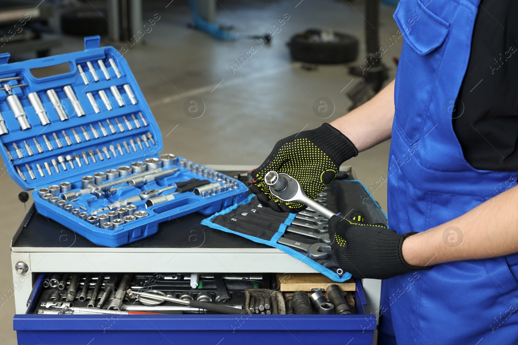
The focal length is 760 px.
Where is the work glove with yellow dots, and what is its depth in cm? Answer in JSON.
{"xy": [304, 164], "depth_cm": 138.6}
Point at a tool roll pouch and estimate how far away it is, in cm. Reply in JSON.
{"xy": [277, 223], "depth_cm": 142.5}
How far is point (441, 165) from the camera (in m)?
1.109
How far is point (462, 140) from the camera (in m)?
1.098
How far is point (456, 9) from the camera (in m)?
1.075
